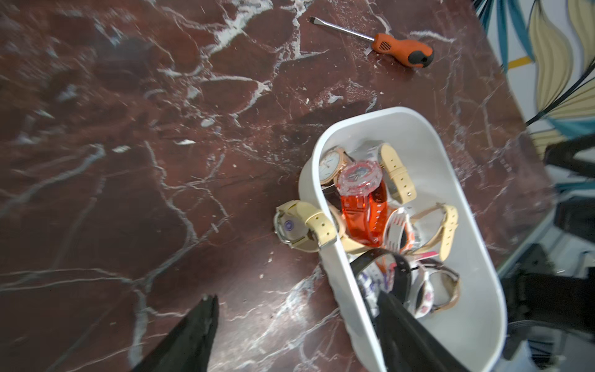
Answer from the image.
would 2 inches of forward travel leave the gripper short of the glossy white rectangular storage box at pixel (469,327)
yes
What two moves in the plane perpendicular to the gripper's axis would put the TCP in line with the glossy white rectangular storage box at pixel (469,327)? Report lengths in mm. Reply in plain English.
In the gripper's frame, pointing the fingers straight at the glossy white rectangular storage box at pixel (469,327) calls for a shift of 189 millimeters to the right and 144 millimeters down.
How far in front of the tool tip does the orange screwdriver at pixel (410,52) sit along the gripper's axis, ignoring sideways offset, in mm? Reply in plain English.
For the fingertips to be even with the orange screwdriver at pixel (410,52), the arm must advance 294 millimeters.
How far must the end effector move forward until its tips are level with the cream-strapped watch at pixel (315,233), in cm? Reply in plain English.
Projected onto the approach axis, the distance from the fingertips to the cream-strapped watch at pixel (315,233) comes to 5.3 centimeters.
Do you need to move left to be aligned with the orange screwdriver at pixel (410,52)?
no
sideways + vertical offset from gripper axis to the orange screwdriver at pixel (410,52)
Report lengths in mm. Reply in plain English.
The sideways and vertical offset from the gripper's axis to the orange screwdriver at pixel (410,52) is 167 millimeters to the right and 114 millimeters up.
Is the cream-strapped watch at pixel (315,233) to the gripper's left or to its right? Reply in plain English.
To line up with the cream-strapped watch at pixel (315,233), the gripper must shift right.
